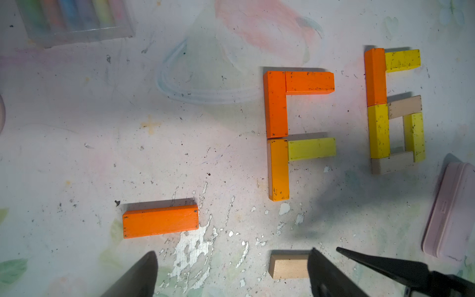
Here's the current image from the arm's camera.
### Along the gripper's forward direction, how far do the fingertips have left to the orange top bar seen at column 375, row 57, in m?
Approx. 0.264 meters.

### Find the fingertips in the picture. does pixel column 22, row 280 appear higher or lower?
Lower.

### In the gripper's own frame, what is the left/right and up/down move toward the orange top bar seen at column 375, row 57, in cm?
Right: 24.3 centimeters, then up: 10.5 centimeters.

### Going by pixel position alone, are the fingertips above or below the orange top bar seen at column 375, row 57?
Below.

